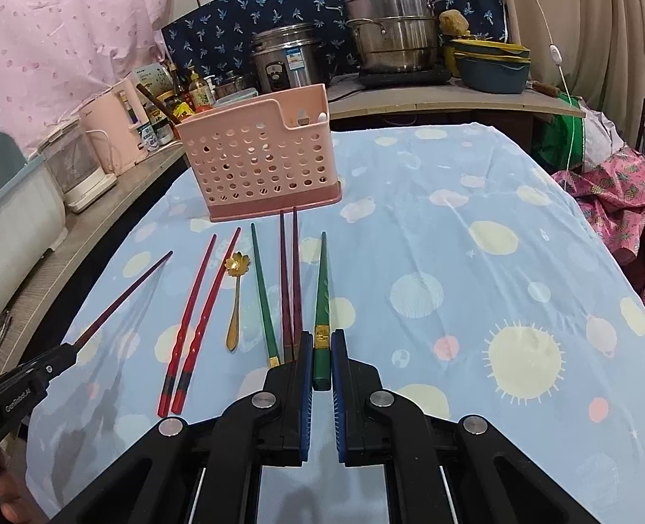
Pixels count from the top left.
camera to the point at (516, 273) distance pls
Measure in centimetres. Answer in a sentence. The estimated depth of the point at (516, 273) from the camera is 23.5 cm.
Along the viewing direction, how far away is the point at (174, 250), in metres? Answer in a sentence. In this image, the depth of the point at (174, 250) is roughly 0.372 m.
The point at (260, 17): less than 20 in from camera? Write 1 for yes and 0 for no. 0
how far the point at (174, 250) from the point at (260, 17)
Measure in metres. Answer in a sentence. distance from the point at (174, 250) to the point at (260, 17) is roughly 1.134 m
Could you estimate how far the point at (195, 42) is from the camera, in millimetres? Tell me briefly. The point at (195, 42) is at a depth of 999 mm.
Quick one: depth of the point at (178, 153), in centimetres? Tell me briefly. The point at (178, 153) sits 64.6 cm from the camera.
